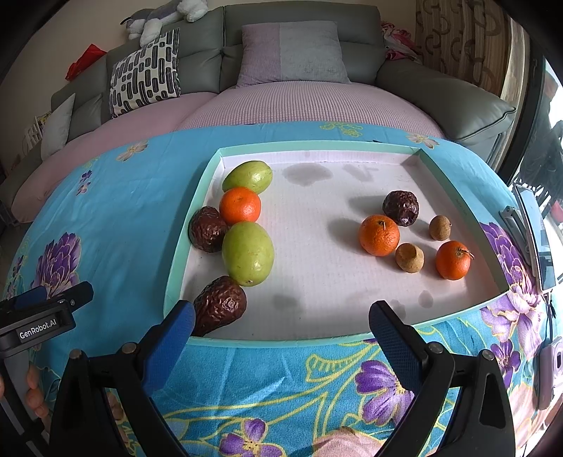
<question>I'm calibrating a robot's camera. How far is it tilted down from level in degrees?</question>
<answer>Approx. 49°.</answer>
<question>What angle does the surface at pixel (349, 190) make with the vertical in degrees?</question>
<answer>Approx. 89°.</answer>
